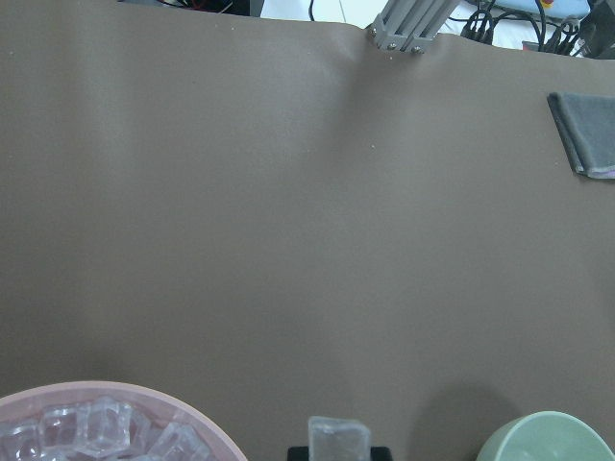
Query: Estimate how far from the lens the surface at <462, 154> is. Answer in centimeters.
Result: I'd estimate 50.1 centimeters.
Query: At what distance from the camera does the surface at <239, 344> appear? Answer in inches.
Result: About 13.8 inches.
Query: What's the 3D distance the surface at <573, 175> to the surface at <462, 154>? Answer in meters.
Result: That's roughly 0.163 meters.
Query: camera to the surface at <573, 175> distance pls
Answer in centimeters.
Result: Roughly 55.0 centimeters.
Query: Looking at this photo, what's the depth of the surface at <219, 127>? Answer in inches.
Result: It's about 16.2 inches away.
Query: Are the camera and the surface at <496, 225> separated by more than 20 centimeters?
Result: Yep.
